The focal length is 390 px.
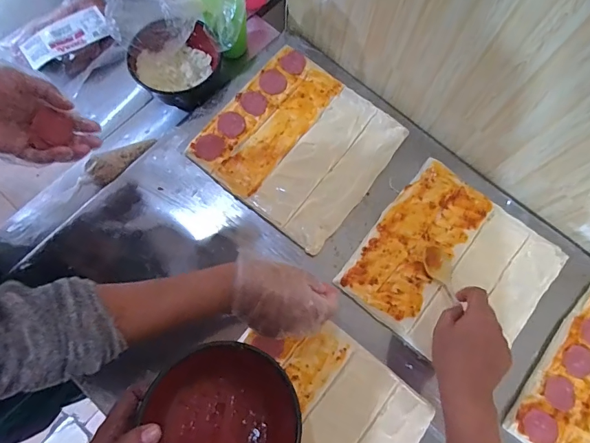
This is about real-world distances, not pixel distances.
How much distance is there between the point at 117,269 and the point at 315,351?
300mm

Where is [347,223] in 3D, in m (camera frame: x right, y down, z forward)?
(0.079, 0.004, 0.583)

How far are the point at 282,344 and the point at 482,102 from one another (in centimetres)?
41.1

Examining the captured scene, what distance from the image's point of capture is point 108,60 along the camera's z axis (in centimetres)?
65.0

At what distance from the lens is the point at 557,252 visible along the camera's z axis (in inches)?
21.78

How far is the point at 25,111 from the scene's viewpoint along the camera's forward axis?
430mm

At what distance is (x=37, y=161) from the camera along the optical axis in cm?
44.2

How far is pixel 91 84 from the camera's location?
0.646 meters

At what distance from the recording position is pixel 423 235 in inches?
22.34

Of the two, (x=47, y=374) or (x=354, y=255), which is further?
(x=354, y=255)

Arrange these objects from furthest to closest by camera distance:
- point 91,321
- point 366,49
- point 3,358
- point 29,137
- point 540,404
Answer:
point 366,49 > point 540,404 > point 29,137 > point 91,321 > point 3,358

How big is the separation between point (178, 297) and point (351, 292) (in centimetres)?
25.1

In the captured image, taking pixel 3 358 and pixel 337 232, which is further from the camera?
pixel 337 232

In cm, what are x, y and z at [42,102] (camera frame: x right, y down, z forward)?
(-28.4, -13.3, 43.8)

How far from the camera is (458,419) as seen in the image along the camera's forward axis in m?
0.386

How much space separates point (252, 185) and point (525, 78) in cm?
36.6

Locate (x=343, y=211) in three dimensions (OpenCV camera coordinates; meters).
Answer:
(0.072, -0.015, 0.577)

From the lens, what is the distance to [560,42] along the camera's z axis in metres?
0.391

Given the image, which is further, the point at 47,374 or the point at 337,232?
the point at 337,232

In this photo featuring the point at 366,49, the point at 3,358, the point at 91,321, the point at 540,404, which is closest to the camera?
the point at 3,358

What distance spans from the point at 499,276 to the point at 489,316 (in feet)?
0.409

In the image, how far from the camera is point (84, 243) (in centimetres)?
55.2

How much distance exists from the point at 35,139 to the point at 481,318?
0.546m
